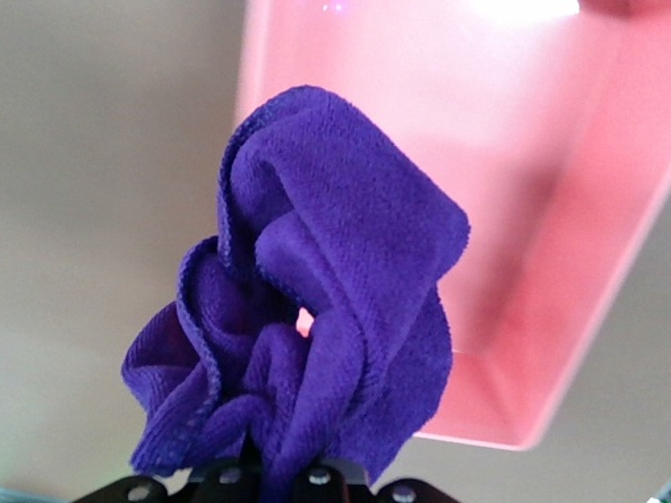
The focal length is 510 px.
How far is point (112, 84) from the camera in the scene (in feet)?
1.159

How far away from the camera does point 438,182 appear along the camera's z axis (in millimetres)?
385

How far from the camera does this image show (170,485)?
0.961 feet

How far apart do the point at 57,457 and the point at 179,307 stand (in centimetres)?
48.7

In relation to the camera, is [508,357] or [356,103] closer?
[356,103]

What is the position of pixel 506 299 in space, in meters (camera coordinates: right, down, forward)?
(0.144, 0.041, 0.433)

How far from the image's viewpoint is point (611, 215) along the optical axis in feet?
1.087

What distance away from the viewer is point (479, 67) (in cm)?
34.7

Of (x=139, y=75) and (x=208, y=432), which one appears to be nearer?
(x=208, y=432)

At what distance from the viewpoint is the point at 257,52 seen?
261 mm

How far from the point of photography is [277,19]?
29.7 centimetres

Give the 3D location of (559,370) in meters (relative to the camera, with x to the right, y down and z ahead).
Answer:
(0.158, 0.084, 0.362)

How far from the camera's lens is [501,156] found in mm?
376

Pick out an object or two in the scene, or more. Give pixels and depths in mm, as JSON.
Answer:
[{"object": "open pink bin", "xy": [636, 173], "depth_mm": 314}, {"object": "cloth", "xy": [309, 331], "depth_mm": 147}]

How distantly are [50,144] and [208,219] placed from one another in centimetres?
12.7

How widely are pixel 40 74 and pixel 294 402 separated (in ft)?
1.094

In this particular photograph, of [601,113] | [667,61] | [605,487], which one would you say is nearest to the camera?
[667,61]
